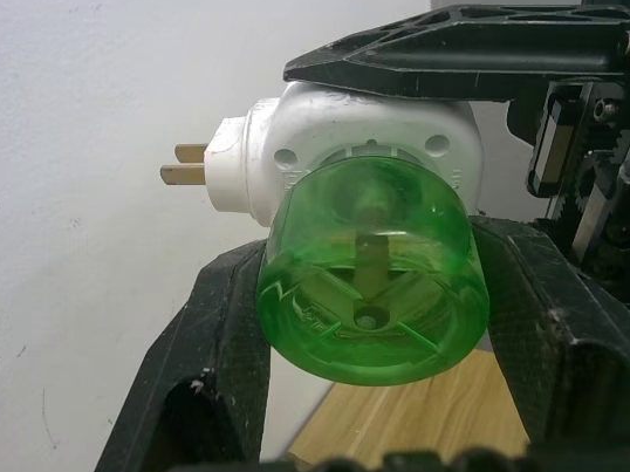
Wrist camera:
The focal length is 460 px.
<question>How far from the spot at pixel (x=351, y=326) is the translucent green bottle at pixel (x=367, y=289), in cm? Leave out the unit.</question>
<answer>0.9</answer>
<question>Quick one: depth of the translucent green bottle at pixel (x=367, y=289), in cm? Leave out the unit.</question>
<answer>7.7</answer>
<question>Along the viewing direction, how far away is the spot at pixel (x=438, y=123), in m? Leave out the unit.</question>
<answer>0.094</answer>
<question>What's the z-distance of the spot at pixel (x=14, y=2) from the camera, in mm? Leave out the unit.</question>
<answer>169</answer>
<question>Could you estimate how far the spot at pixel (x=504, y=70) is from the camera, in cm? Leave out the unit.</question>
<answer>8.4</answer>
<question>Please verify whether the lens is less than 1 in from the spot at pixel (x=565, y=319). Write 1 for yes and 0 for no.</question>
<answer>0</answer>
